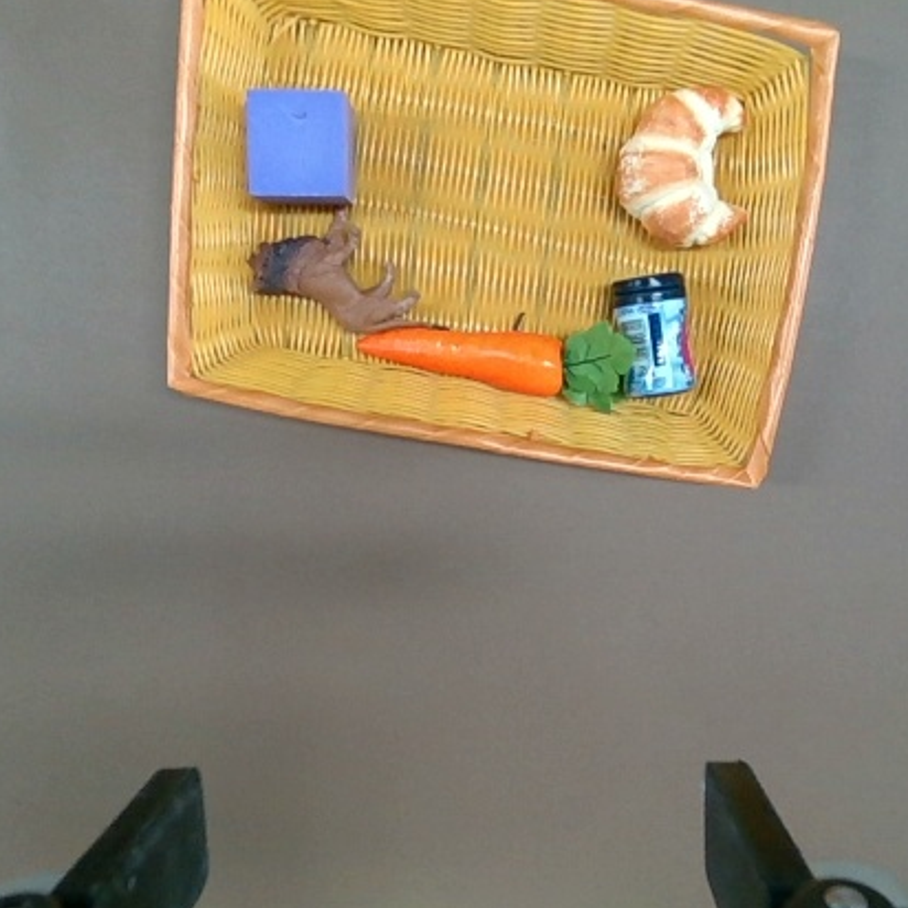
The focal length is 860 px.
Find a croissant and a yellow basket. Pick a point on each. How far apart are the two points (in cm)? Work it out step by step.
Croissant: at (668, 192), depth ~ 54.1 cm
Yellow basket: at (496, 78), depth ~ 57.1 cm
Difference across the image ~ 14.0 cm
Depth difference = 57.1 - 54.1 = 3.0 cm
Total distance = sqrt(difference across the image**2 + depth difference**2) = sqrt(14.0**2 + 3.0**2) = 14.3 cm
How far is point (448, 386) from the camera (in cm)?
59.0
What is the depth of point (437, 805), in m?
0.637
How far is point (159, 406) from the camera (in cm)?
59.3
